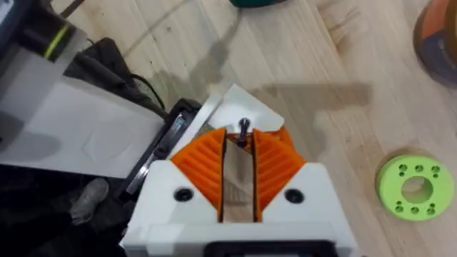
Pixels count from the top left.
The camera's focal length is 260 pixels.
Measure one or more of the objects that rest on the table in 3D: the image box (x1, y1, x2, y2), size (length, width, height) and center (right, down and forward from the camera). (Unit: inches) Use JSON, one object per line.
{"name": "lime green ring", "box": [376, 155, 454, 221], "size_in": [3.5, 3.4, 0.8], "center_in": [9.7, 3.1, 13.7]}

